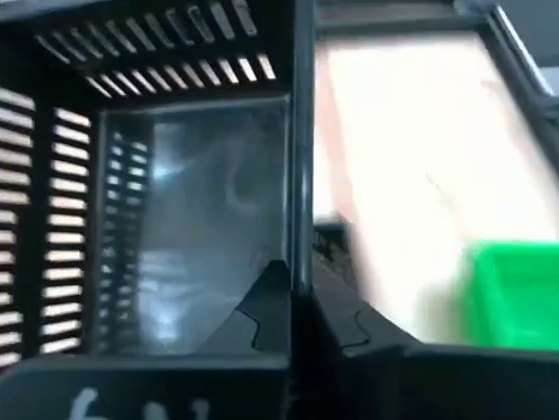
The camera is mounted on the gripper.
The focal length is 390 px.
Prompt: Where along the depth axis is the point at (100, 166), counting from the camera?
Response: ~184 millimetres

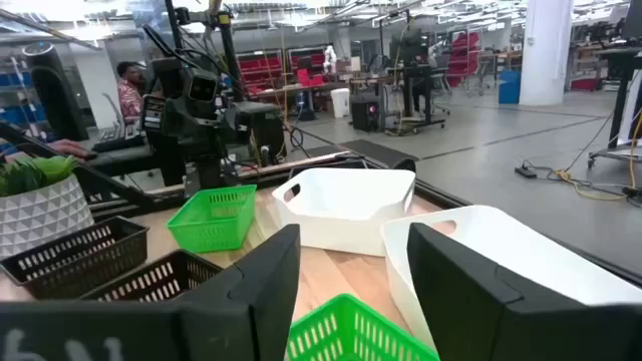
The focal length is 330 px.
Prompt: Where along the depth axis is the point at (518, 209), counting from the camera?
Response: ~2027 millimetres

